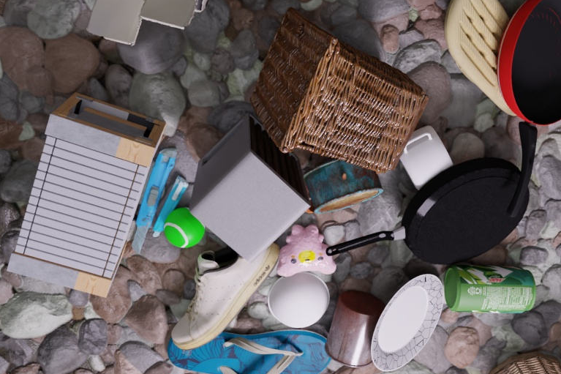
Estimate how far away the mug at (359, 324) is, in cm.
119.1
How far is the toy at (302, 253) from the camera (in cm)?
114.1
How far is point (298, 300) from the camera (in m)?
1.158
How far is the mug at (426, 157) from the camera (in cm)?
107.9
